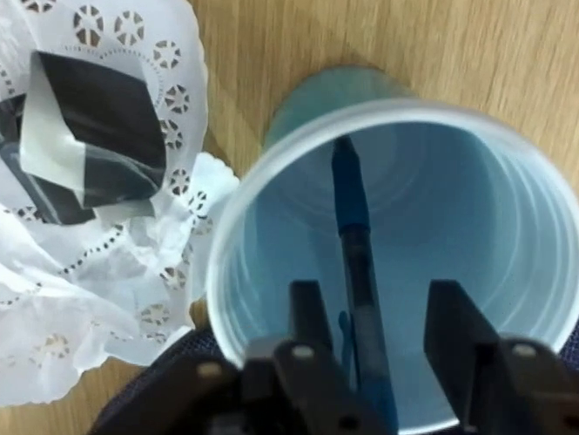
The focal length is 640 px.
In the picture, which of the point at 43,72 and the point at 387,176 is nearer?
the point at 43,72

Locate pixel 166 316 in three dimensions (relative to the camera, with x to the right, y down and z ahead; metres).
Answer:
(-0.055, 0.044, 0.279)

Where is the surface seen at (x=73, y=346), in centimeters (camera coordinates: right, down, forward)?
(-9.4, 5.6, 27.0)

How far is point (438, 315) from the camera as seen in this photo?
161mm

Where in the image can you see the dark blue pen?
[359, 272]

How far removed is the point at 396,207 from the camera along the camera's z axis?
27.2 centimetres

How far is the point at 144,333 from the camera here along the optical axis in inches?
10.90

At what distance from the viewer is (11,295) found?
268 millimetres

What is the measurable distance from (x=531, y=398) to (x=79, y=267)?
20.7 centimetres

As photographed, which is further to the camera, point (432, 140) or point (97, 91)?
point (432, 140)

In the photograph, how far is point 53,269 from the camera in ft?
0.868

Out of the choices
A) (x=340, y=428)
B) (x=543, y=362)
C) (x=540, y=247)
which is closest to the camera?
(x=340, y=428)

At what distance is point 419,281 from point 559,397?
0.135 m

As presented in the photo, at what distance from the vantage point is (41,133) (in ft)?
0.716

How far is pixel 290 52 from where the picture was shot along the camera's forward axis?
0.261 m

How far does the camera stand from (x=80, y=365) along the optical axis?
0.872ft

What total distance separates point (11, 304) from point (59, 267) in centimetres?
2.9

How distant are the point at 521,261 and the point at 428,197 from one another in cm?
6.7
